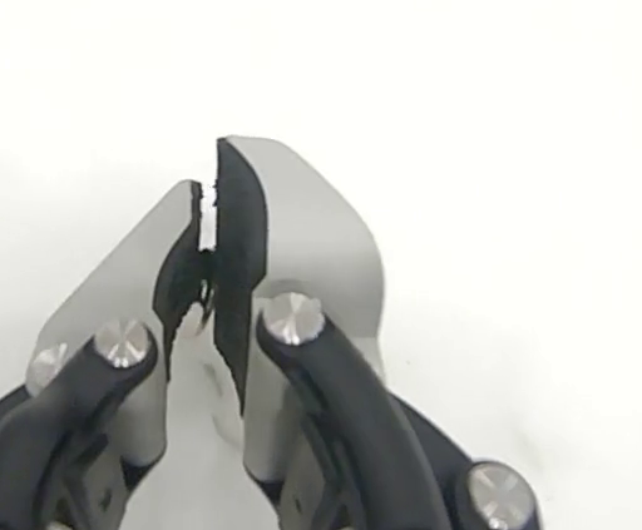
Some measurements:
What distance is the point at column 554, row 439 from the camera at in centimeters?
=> Close to 15.8 cm.
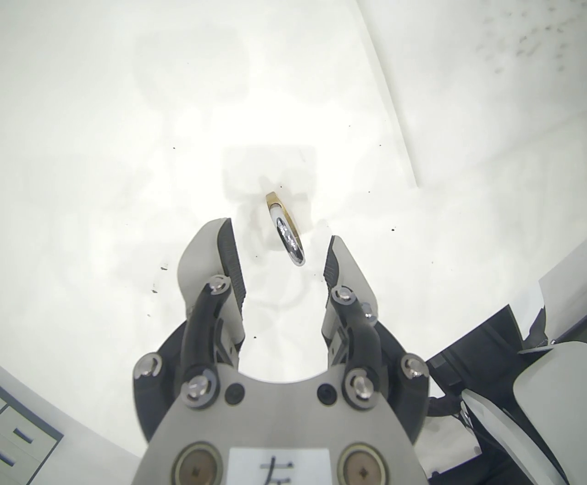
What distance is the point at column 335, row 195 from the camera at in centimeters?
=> Close to 16.7 cm.
